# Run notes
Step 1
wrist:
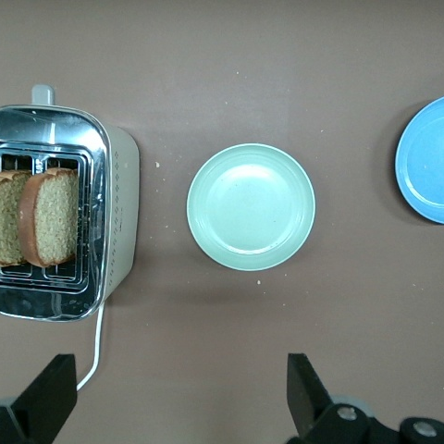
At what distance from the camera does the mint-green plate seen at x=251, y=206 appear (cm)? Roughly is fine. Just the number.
57

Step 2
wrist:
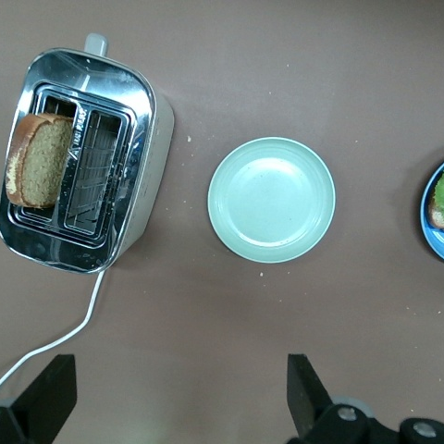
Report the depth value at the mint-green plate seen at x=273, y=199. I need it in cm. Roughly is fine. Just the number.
58

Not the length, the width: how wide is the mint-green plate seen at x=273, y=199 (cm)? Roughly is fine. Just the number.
20

